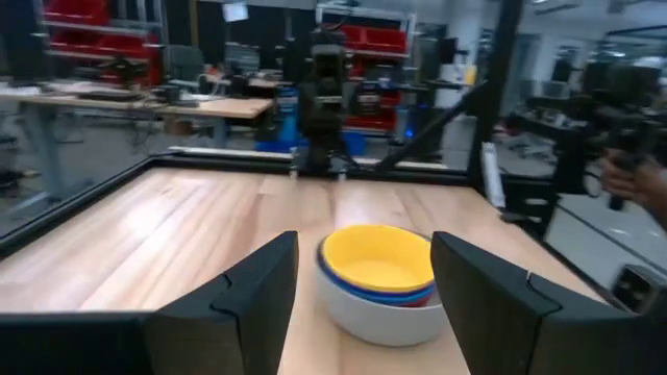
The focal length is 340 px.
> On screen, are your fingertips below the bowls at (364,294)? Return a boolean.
false
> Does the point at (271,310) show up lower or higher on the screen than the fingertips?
lower
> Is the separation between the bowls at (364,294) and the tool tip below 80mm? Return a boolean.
false
